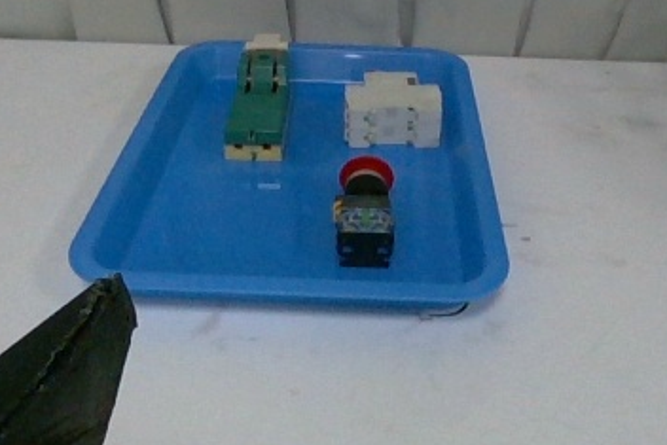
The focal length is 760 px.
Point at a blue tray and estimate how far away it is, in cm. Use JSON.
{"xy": [207, 228], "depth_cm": 52.5}
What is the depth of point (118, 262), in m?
0.484
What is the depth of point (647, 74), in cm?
77.3
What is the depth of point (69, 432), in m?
0.083
